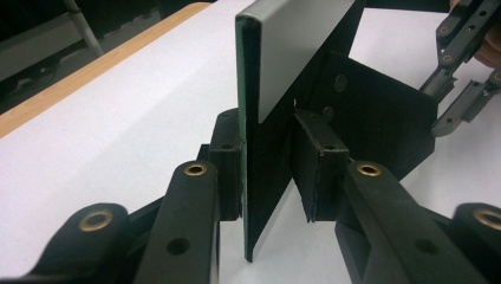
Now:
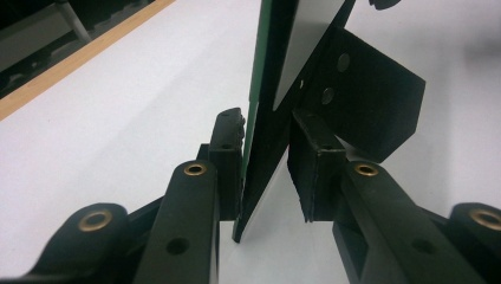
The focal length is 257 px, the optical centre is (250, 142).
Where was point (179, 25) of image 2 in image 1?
[193, 42]
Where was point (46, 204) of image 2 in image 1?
[60, 213]
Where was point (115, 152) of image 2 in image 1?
[129, 164]
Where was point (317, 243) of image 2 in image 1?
[329, 265]
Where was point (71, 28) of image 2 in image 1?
[82, 37]
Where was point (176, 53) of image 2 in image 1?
[190, 70]
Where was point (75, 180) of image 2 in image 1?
[88, 191]
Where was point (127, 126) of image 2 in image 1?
[141, 139]
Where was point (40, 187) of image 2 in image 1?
[54, 196]
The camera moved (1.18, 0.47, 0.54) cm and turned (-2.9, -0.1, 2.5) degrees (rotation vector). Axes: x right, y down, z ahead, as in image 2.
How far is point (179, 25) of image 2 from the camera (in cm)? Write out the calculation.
Same point in image 1: (193, 42)
Lens distortion: small
Without the rotation = (193, 42) rotated by (2.9, 0.1, -2.5) degrees = (188, 29)
Disparity in x = 188 − 179 = 9 px, too small to triangulate
Estimated depth ≈ 39.5 cm
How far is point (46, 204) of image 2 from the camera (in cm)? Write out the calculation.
Same point in image 1: (60, 213)
Lens distortion: small
Without the rotation = (60, 213) rotated by (2.9, 0.1, -2.5) degrees = (66, 207)
Disparity in x = 66 − 46 = 20 px
Pixels from centre = 66 − 250 = -184 px
Depth = (focal length × move right − pixels from centre × move ahead) ÷ disparity = (257 × 1.18 − (-184) × 0.54) ÷ 20 = (303.26 − (-99.36)) ÷ 20 = 402.62 ÷ 20 = 20.1 cm
